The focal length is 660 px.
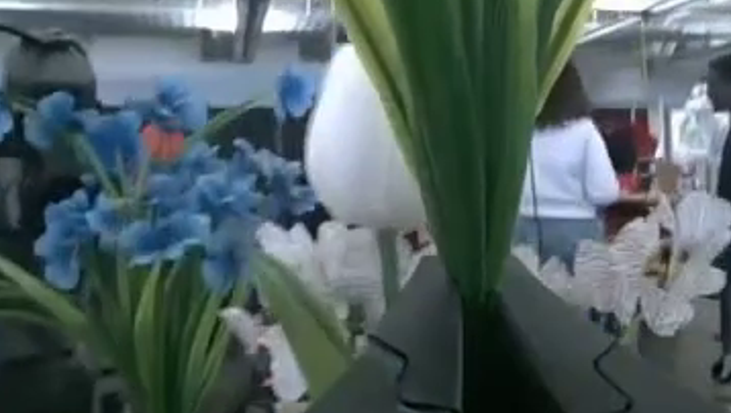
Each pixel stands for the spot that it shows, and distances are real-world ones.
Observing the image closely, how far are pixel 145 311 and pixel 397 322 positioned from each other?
0.326m

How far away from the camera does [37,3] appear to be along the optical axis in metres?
4.660

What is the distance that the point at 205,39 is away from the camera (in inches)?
185.88

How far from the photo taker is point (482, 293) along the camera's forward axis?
8.8 centimetres

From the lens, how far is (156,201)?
358mm

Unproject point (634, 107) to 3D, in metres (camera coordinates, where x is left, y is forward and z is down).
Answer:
(-1.960, 4.609, -0.722)

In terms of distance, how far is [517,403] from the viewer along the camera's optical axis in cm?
7.8

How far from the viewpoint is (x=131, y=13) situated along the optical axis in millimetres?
4687

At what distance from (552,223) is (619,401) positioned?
8.202 feet

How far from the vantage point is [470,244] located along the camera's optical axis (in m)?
0.090

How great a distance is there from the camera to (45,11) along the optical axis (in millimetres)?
4682

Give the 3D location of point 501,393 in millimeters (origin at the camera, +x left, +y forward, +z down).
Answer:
(-17, 84, 24)

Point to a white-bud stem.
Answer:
(362, 150)
